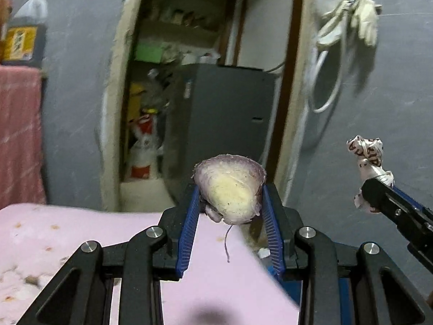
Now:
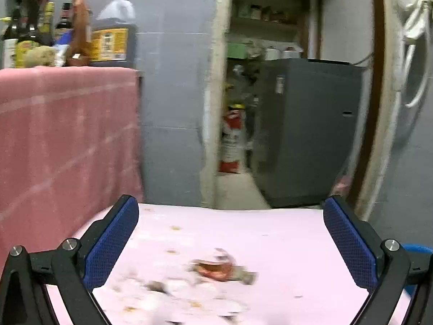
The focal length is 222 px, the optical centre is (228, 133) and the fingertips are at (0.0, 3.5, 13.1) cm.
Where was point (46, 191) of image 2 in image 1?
out of view
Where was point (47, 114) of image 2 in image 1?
out of view
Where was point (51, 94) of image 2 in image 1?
out of view
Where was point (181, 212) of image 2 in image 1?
[64, 212]
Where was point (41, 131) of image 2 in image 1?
out of view
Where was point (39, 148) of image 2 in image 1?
out of view
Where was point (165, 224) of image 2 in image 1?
[47, 223]
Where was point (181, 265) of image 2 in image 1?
[55, 262]
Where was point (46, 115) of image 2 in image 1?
out of view
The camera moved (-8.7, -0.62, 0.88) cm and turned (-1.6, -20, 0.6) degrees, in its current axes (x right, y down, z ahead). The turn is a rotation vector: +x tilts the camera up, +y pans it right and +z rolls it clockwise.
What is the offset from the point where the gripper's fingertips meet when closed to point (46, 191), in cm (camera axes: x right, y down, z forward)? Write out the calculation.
Match in image 1: out of view, so can't triangulate
Estimated depth ≈ 21.3 cm
Right of the camera ≈ -24.3 cm
Down from the camera ≈ 7.6 cm
From the fingertips = (right, down, depth) - fingertips = (-24.3, 7.6, 21.3) - (0.0, 3.5, 13.1) = (-24.3, 4.1, 8.2) cm
Would closing now pinch that exact spot? no
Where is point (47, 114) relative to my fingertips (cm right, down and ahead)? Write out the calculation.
Match in image 1: out of view, so can't triangulate
Estimated depth ≈ 21.5 cm
Right of the camera ≈ -23.5 cm
Down from the camera ≈ -2.5 cm
From the fingertips = (right, down, depth) - fingertips = (-23.5, -2.5, 21.5) - (0.0, 3.5, 13.1) = (-23.5, -6.0, 8.4) cm
Would closing now pinch that exact spot? no
